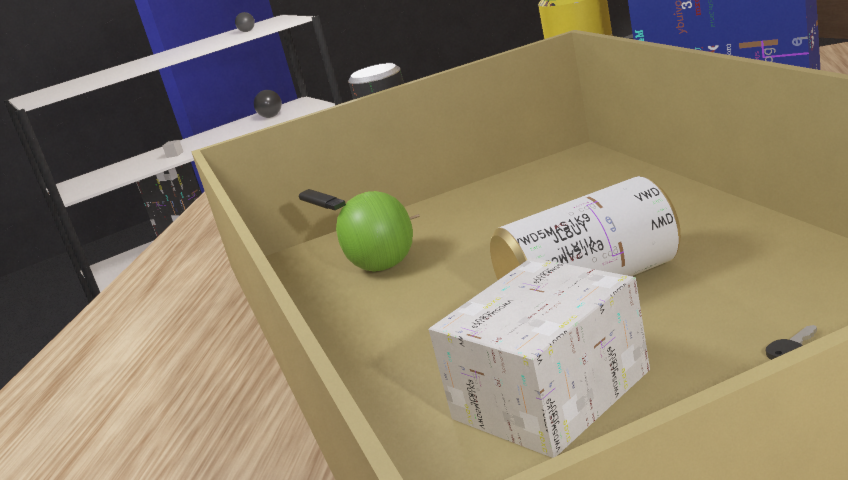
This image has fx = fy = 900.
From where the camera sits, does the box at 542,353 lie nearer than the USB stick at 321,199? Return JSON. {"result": true}
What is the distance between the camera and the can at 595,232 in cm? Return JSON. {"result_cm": 61.3}
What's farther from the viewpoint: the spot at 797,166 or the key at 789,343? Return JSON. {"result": "spot at 797,166"}
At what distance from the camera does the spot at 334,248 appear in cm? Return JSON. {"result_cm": 84.1}
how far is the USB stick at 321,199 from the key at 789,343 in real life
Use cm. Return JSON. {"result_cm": 39.1}
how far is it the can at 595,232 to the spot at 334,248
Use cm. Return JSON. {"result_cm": 30.3}
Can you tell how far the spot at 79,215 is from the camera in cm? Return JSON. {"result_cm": 391.2}
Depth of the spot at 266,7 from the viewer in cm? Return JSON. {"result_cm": 300.6}
